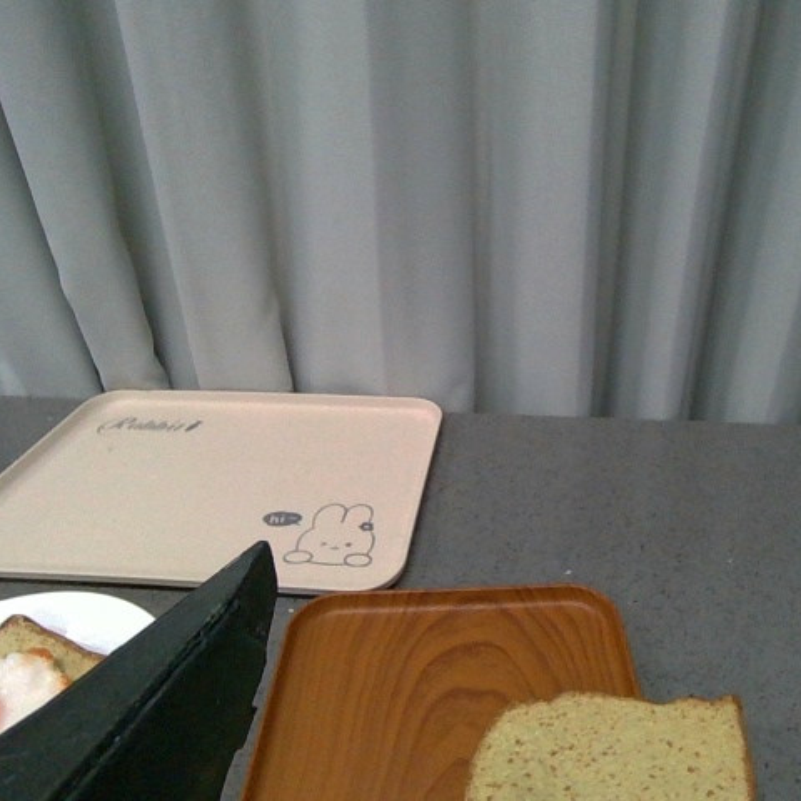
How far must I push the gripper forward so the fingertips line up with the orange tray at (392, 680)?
Approx. 7.7 in.
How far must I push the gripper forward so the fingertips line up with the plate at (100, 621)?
Approx. 8.7 in.
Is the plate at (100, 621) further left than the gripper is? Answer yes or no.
Yes.
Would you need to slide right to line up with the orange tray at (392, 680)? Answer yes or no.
No.
